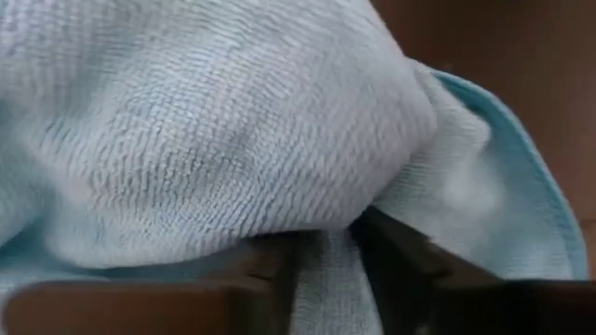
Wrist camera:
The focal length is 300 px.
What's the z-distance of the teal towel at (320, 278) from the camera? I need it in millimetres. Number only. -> 100
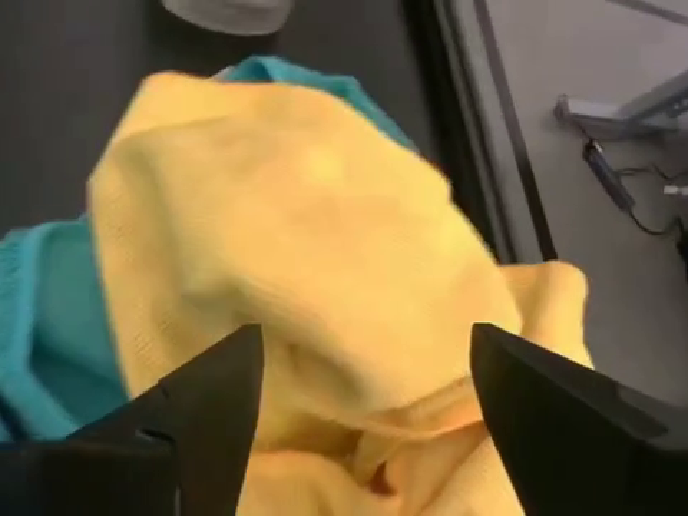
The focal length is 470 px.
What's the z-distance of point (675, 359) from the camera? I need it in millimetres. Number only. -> 1742
